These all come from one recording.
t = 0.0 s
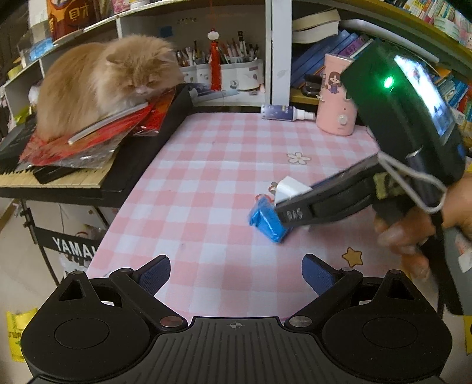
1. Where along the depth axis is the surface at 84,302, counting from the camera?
6.0 cm
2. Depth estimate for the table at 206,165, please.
33.6 cm
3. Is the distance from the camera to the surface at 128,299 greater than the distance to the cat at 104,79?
No
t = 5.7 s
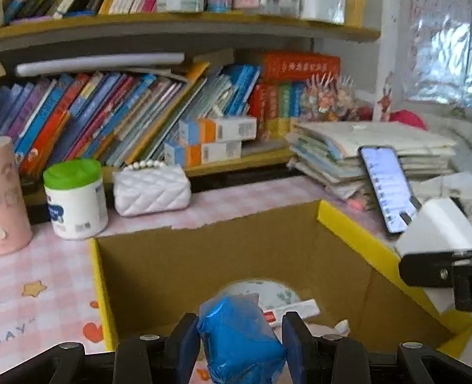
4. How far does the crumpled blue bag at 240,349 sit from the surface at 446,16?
163.7 cm
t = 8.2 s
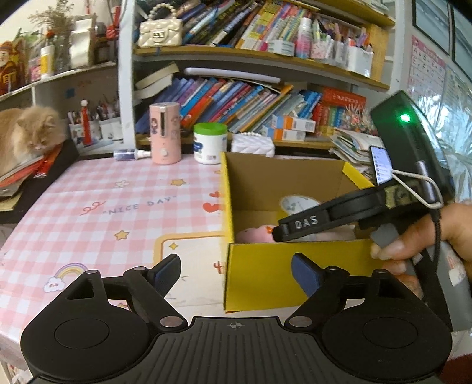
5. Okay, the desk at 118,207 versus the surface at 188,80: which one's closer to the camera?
The desk at 118,207
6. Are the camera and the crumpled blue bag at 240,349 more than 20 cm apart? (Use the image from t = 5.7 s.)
No
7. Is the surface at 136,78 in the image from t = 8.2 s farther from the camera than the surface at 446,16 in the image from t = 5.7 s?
No
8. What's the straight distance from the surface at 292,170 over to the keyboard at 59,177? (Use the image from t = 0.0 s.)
41.7 cm
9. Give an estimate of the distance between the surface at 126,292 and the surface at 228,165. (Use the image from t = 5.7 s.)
42.4 cm
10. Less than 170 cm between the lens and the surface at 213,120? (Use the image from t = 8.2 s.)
Yes
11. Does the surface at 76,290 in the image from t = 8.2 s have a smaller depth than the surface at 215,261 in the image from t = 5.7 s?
Yes
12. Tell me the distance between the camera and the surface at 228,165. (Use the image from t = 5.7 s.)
71.8 cm
